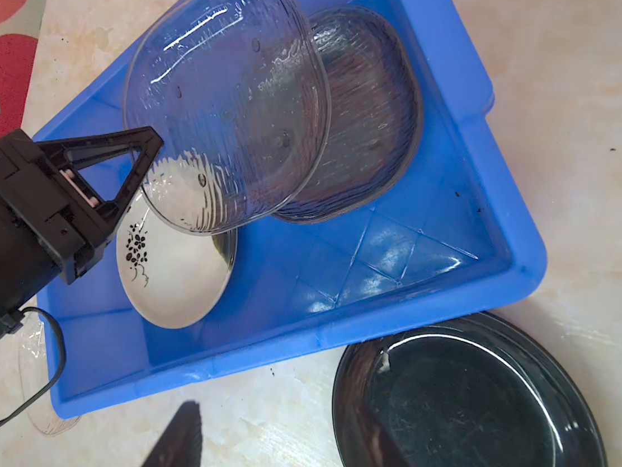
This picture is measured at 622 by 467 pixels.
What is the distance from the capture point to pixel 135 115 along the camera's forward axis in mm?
255

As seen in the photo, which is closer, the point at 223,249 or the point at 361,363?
the point at 361,363

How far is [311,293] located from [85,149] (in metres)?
0.191

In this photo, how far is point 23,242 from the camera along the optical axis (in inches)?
7.21

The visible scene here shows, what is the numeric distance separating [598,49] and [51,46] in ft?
2.086

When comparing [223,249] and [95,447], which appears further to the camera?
[95,447]

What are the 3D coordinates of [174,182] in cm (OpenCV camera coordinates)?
(-9.8, -3.5, 25.8)

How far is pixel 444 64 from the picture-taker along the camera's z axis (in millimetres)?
181

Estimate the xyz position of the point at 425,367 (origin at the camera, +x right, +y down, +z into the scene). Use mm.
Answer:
(76, 83, 271)

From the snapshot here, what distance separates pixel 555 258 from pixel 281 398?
0.219 meters

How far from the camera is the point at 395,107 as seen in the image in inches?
10.13

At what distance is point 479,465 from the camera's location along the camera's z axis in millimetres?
256

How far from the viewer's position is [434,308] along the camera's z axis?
0.593 ft

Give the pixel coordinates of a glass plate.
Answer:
(228,99)

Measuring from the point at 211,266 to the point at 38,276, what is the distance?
0.159 m

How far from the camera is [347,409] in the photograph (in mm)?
280

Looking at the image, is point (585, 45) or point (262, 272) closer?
point (585, 45)

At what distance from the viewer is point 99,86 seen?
0.964 ft
